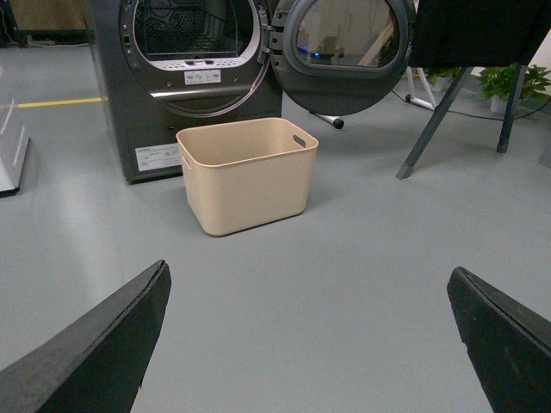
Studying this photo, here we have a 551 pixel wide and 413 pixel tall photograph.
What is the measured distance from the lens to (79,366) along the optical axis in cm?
6.2

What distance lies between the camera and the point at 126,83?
1031 mm

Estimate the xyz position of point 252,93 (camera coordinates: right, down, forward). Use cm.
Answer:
(-7.7, -40.8, 118.4)

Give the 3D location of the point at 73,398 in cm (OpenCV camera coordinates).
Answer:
(-3.6, 3.3, 6.1)

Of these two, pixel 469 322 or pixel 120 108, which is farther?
pixel 120 108

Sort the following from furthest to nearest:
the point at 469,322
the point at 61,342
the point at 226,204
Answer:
the point at 226,204 > the point at 469,322 > the point at 61,342

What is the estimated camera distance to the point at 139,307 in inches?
3.17

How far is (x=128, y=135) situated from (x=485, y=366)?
1.183m

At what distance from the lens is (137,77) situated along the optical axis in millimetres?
1034

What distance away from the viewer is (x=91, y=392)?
0.066m

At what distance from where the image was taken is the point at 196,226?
1.043m

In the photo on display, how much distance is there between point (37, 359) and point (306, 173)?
0.984m

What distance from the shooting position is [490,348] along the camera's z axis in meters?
0.083

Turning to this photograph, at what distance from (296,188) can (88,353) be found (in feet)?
3.233

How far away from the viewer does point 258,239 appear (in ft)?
3.301

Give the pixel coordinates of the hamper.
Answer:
(246,177)

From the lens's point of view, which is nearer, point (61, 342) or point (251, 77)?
point (61, 342)
